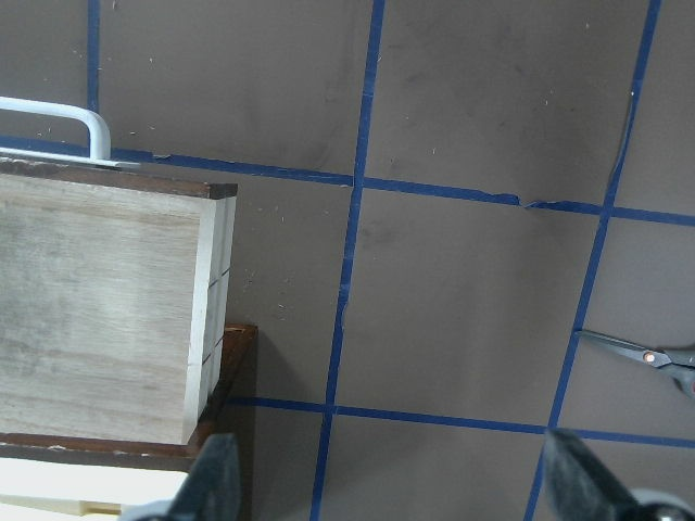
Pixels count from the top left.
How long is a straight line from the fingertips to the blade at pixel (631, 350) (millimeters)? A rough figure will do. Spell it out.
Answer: Four hundred forty-three millimetres
